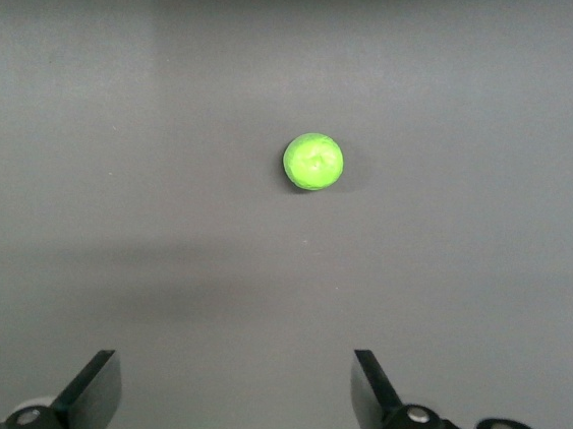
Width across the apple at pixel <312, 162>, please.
I'd estimate 7.5 cm.
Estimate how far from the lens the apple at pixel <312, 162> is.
Somewhere near 47.5 cm.
